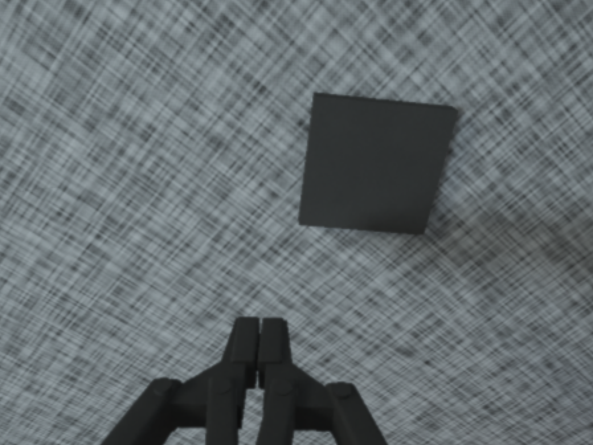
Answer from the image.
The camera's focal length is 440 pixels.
The depth of the tile at 373,163 is 18.9 centimeters.
The nearer to the camera, of the spot at 426,20 and the spot at 212,252, is the spot at 426,20.
The segment joining the spot at 212,252 and the tile at 373,163 has a length of 9.0 centimeters.
